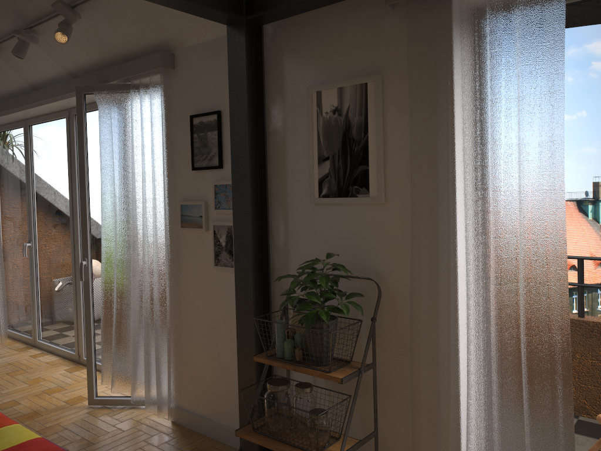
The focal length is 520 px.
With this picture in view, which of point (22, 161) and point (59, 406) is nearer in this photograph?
point (59, 406)

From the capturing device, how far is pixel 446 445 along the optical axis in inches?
83.0

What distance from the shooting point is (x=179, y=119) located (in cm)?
324

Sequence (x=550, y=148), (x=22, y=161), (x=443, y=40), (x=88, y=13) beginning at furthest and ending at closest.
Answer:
(x=22, y=161), (x=88, y=13), (x=443, y=40), (x=550, y=148)

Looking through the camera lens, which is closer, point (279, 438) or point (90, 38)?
point (279, 438)

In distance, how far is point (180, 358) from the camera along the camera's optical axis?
130 inches

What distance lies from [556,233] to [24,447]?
3103 millimetres

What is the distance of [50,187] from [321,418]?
384 cm

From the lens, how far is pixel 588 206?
6.68 ft

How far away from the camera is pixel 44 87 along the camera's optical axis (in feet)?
14.2

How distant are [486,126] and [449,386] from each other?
1.05 meters

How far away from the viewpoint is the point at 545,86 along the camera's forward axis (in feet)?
6.20

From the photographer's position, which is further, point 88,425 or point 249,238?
point 88,425

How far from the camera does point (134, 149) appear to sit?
11.4ft

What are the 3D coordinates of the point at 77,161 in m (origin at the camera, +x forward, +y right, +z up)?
(4.52, -1.94, 0.37)

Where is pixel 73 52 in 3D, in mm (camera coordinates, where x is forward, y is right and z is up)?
(3710, -1618, 1075)

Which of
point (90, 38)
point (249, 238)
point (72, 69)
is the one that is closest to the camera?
point (249, 238)

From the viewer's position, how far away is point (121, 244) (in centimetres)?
352

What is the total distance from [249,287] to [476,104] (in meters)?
1.41

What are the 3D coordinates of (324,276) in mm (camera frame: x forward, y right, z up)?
(2183, 102, -306)

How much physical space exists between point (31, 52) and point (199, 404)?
2.86 m

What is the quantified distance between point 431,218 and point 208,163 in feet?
4.73

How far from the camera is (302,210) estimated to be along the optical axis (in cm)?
265
